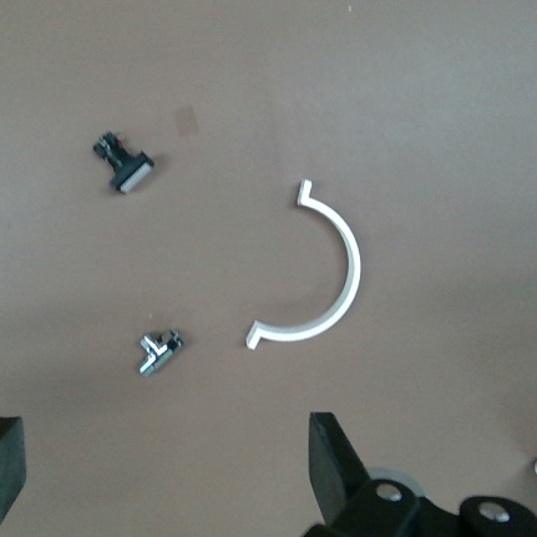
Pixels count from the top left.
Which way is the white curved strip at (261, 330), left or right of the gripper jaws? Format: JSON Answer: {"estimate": "right"}
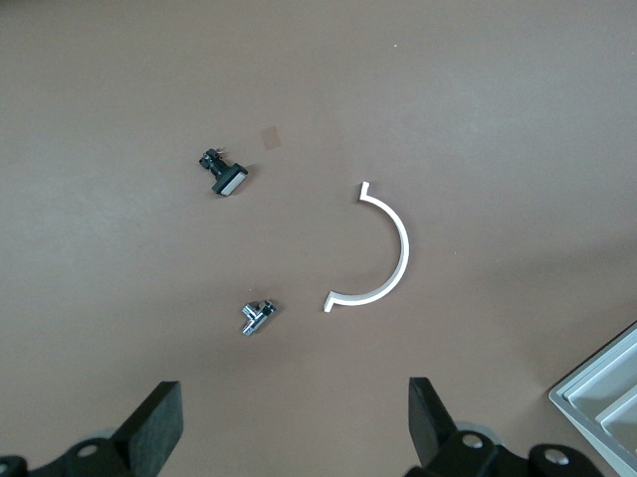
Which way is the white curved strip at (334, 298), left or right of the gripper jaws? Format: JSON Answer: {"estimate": "right"}
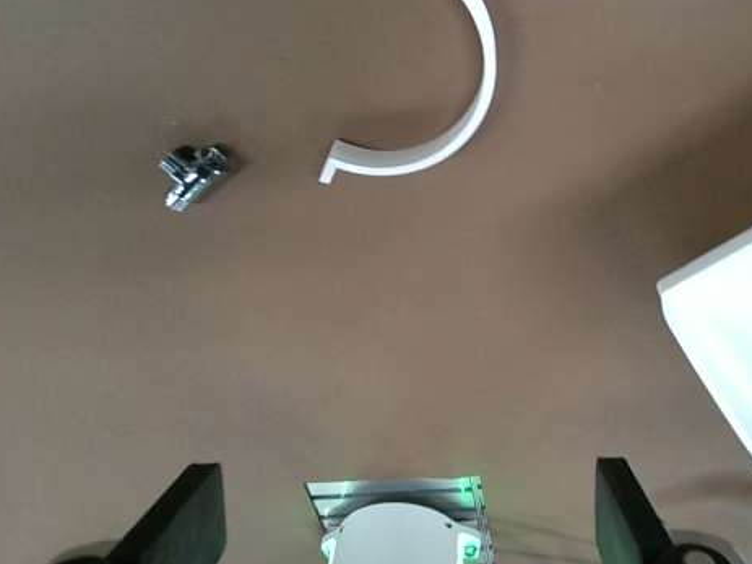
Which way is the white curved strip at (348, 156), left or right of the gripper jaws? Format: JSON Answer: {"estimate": "left"}
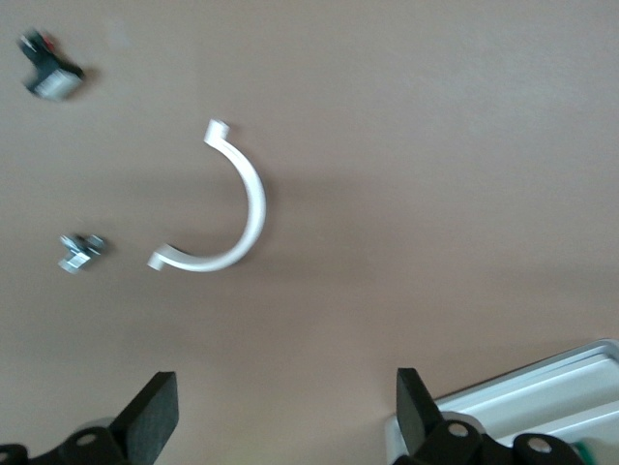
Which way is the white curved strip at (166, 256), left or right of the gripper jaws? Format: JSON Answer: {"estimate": "left"}
